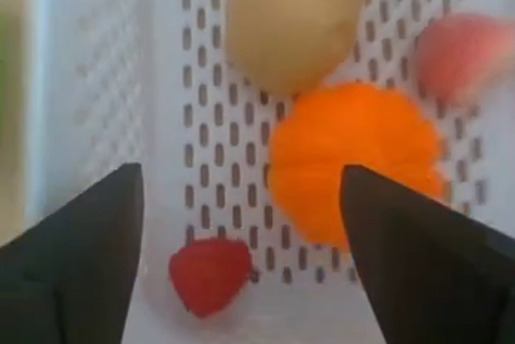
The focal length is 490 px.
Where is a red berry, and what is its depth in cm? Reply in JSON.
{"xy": [210, 267], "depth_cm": 16.5}
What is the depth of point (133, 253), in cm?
10.6
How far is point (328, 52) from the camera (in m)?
0.149
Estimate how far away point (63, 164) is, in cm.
18.5
